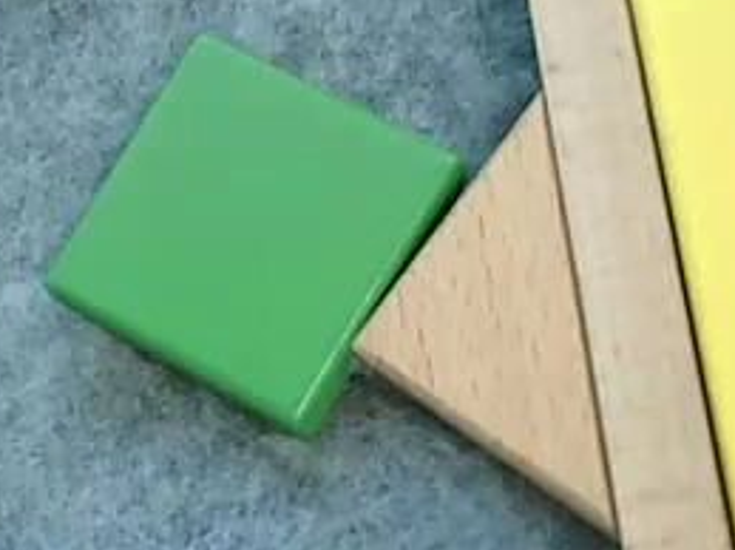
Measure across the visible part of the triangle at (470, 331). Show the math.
Physical size ~ 2.4 cm
Edge pixels: (355, 351), (576, 314)
Apparent size = sqrt((576 - 355)**2 + (351 - 314)**2) = 224 px
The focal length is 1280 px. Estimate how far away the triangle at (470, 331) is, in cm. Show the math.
Depth = focal length * physical size / apparent size = 1280 * 2.4 / 224 = 13.7 cm
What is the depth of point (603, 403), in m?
0.13
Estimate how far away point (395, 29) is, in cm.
15.6
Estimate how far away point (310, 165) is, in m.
0.14
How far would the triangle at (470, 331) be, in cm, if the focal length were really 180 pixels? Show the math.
Depth = focal length * physical size / apparent size = 180 * 2.4 / 224 = 1.9 cm
